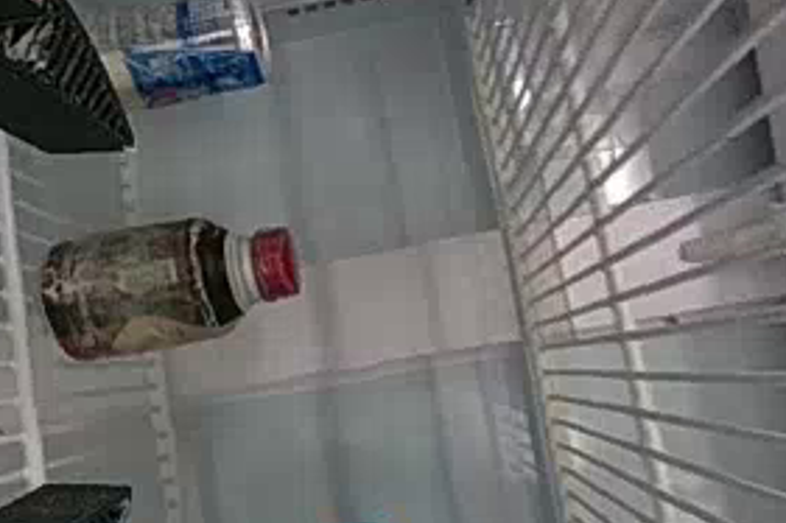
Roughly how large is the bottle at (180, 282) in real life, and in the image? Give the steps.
Actual size ≈ 12.6 cm
Edge pixels: (46, 305), (294, 264)
Size in the image = √((294 − 46)² + (305 − 264)²) = 251 px
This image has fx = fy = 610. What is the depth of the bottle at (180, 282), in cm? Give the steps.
Distance from the camera = focal length × actual size ÷ size in the image = 610 × 12.6 ÷ 251 = 30.6 cm
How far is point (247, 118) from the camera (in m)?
0.489
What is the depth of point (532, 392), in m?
0.454
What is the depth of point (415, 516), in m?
0.454
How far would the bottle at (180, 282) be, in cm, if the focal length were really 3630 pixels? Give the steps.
Distance from the camera = focal length × actual size ÷ size in the image = 3630 × 12.6 ÷ 251 = 182.2 cm
